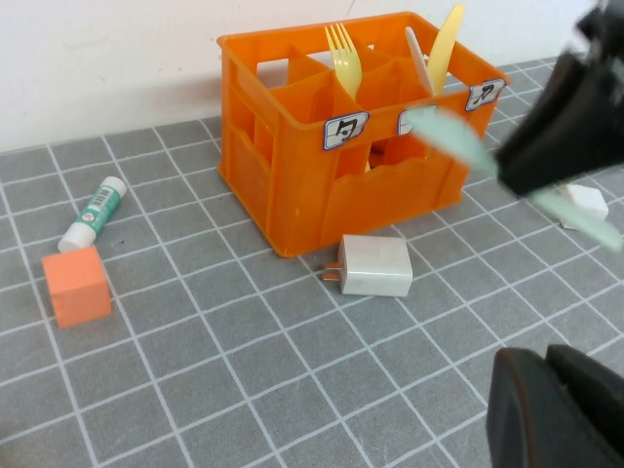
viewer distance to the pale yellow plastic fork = 49.2 cm
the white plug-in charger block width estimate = 7.0 cm
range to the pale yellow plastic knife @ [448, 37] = 49.1 cm
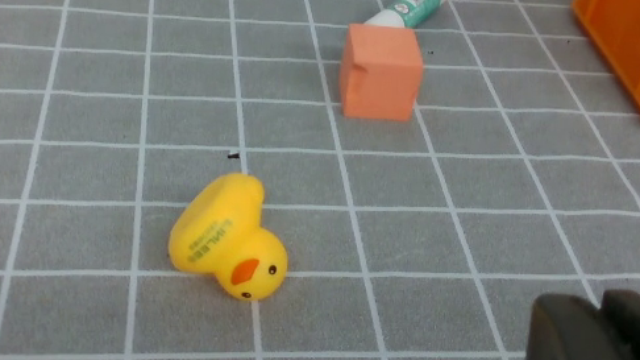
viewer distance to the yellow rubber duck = 31.7 cm
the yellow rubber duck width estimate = 4.7 cm
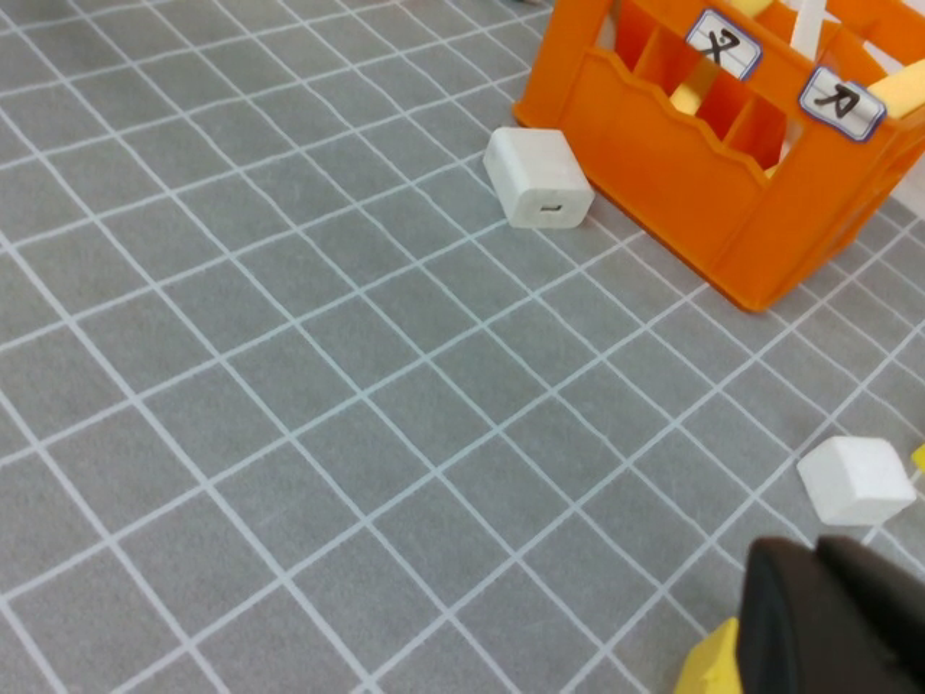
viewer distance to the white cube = 39.6 cm
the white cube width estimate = 4.5 cm
